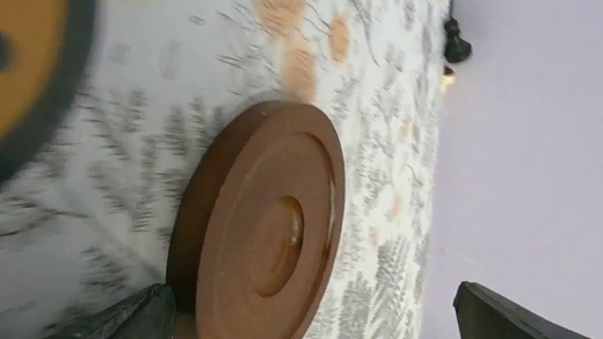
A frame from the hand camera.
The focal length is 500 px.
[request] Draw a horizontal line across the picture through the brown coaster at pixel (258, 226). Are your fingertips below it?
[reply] yes
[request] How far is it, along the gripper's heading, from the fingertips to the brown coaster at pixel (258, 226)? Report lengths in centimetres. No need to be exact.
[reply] ~3 cm
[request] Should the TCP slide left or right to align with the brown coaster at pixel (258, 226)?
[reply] left
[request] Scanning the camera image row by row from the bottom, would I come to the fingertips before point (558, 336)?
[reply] no
